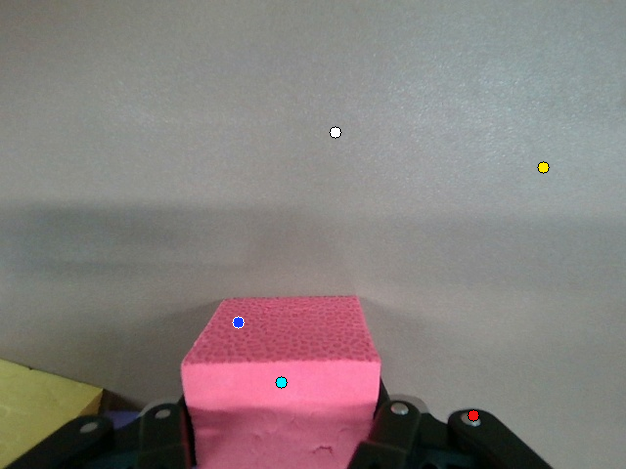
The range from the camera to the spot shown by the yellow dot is 0.159 m.
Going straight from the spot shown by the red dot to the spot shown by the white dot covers 0.110 m.
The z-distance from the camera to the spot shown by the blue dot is 0.136 m.
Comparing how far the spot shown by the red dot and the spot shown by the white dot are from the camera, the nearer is the spot shown by the red dot.
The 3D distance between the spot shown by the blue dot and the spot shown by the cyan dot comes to 0.035 m.
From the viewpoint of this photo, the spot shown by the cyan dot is 0.107 m away.
